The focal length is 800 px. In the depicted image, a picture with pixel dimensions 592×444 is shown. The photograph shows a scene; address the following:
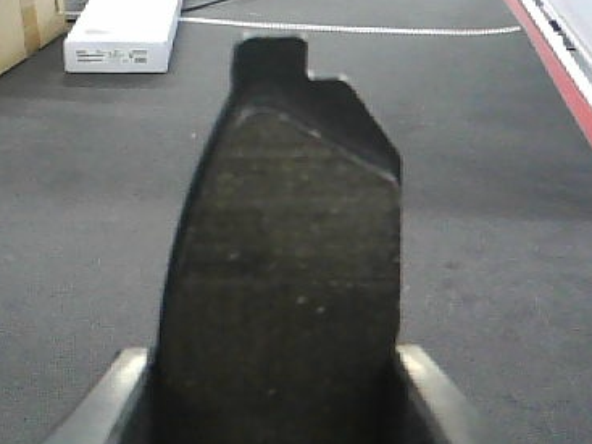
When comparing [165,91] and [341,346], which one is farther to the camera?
[165,91]

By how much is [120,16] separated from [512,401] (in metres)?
0.858

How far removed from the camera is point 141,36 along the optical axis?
3.603 feet

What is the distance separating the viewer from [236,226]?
11.4cm

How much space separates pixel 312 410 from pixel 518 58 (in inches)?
45.68

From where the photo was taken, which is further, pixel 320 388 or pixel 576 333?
pixel 576 333

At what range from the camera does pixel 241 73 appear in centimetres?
11.5

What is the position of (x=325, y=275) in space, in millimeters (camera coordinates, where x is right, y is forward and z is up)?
(4, 115, -8)

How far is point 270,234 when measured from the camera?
114mm

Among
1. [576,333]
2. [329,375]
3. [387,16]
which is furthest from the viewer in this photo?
[387,16]

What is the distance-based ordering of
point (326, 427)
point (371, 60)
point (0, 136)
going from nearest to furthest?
1. point (326, 427)
2. point (0, 136)
3. point (371, 60)

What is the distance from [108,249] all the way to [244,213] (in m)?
0.599

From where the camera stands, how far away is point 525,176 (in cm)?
84.1

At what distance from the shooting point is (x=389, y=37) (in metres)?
1.274

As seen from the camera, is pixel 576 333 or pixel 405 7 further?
pixel 405 7

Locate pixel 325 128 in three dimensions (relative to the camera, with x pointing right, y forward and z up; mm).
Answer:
(4, 115, 14)

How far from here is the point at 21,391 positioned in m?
0.531

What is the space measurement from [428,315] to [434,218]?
0.521 ft

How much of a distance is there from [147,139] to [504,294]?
1.461 feet

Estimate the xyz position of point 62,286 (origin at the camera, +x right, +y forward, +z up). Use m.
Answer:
(-0.189, 0.640, -0.052)

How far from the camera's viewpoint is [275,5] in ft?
4.739

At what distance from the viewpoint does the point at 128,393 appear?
0.108m

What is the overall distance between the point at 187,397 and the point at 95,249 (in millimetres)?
597
